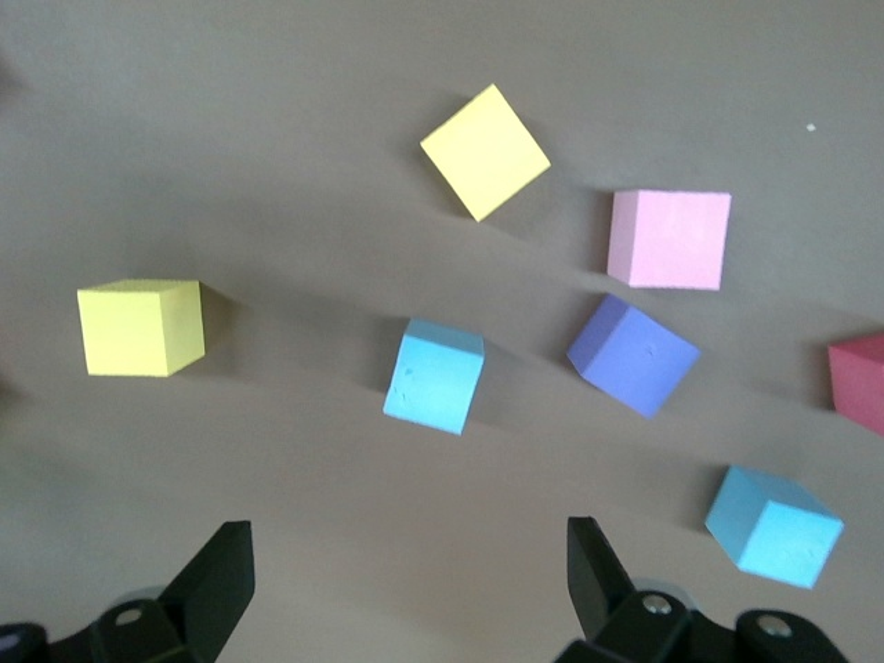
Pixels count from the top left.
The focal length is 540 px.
Query: Which of the pink block at (667, 234) or the yellow block at (484, 151) could be slid left, as the camera sees it, without getting any closer to the other?
Result: The yellow block
Query: Suppose the image is cut down the middle and the two halves trade places. Would the light blue cube at (775, 531) then sit in the right-hand half?
Result: No
Query: To grab the light blue cube at (775, 531) from the side while staying clear of the yellow block at (484, 151), approach from its right or left side, camera's view?
Result: Right
Query: Someone named the side of the yellow cube at (142, 325) that the pink block at (667, 234) is on and got it right. Which side did they name, left or right?
Result: Right
